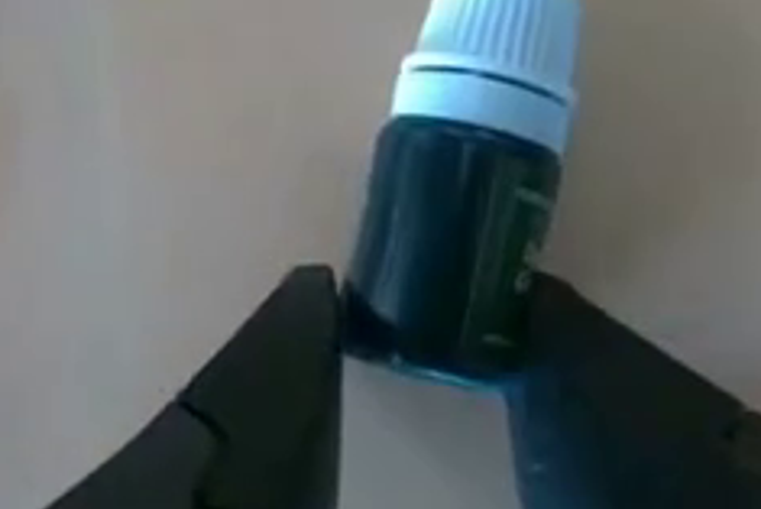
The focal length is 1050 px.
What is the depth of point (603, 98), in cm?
11.2
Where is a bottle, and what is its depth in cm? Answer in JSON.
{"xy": [464, 176], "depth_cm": 9.6}
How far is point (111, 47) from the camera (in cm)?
11.7
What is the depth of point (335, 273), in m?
0.111
